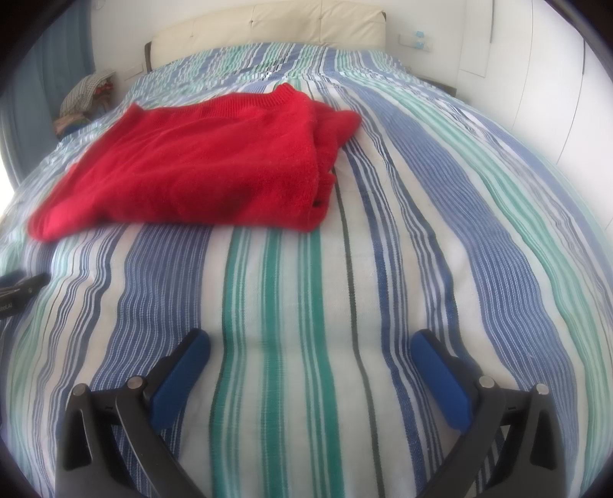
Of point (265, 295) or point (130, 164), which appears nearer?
point (265, 295)

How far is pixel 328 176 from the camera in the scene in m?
0.127

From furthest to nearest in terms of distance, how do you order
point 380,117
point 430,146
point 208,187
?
1. point 380,117
2. point 430,146
3. point 208,187

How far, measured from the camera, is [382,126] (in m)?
0.209

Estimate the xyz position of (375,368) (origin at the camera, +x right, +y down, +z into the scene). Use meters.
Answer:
(0.026, 0.040, 0.081)

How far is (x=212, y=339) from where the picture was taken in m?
0.089

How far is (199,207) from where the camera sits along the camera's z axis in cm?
11.4

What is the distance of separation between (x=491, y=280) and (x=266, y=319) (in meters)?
0.114

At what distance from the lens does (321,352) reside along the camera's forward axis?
0.086 meters

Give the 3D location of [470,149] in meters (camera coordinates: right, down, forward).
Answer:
(0.180, -0.127, 0.192)

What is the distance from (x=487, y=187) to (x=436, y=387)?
17.7cm

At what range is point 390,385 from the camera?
7.7cm

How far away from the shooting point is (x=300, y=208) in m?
0.111

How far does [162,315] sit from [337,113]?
211 mm

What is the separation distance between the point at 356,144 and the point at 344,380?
7.04 inches

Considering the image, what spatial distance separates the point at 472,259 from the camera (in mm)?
106

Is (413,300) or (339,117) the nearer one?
(413,300)

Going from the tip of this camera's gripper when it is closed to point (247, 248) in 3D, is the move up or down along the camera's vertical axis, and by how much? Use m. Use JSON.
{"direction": "up", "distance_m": 0.044}

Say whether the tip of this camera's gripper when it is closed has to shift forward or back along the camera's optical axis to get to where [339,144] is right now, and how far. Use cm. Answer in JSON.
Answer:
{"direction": "forward", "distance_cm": 3.5}

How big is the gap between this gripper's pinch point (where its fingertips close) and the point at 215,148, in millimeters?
135

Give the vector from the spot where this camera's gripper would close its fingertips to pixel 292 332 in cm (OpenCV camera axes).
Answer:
(-0.7, -1.0, -4.1)

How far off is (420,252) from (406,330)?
0.042 meters

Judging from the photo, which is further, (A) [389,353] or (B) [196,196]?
(B) [196,196]

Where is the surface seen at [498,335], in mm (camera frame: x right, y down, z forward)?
(87, 33, 78)

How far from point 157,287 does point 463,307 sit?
146 mm

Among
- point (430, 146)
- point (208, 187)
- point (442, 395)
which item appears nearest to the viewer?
point (442, 395)

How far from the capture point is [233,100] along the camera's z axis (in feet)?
0.726
